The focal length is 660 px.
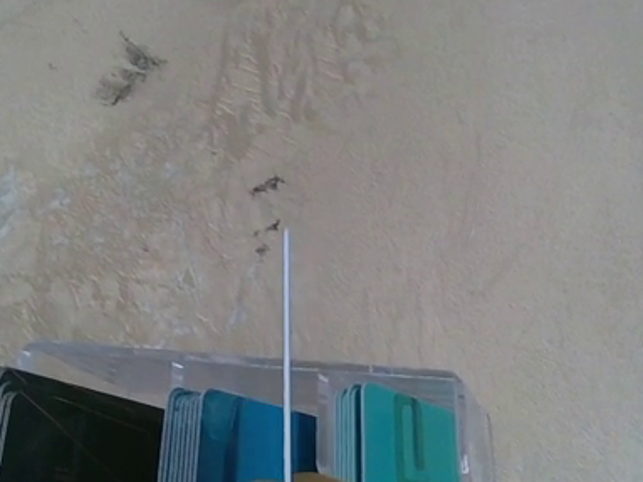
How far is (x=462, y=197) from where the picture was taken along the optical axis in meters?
0.232

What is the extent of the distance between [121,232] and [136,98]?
0.057 meters

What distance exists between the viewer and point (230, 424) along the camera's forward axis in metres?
0.141

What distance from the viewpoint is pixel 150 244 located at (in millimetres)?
221

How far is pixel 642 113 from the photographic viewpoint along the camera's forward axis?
0.249 metres

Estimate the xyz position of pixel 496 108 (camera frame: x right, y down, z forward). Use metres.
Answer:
(0.064, -0.049, 0.249)

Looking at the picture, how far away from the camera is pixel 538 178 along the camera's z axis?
0.236 m

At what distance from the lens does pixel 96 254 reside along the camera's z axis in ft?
0.716

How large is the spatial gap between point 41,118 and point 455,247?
0.524 feet

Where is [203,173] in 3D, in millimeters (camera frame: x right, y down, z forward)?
(-42, -24, 233)

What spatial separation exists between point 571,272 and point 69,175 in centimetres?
17.7

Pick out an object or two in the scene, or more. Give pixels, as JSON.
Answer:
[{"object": "thin credit card", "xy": [286, 336]}]

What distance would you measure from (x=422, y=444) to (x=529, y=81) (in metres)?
0.154

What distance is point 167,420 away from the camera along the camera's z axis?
5.30 inches

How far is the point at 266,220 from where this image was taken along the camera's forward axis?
22.6cm

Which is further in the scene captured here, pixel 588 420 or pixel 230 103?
pixel 230 103

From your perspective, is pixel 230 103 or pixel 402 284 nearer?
pixel 402 284

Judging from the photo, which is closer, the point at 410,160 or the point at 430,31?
the point at 410,160
